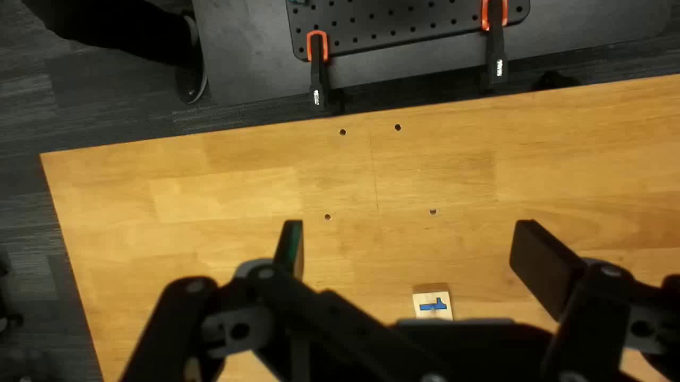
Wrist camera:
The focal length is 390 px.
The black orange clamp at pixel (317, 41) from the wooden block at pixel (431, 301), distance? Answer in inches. ~16.6 in
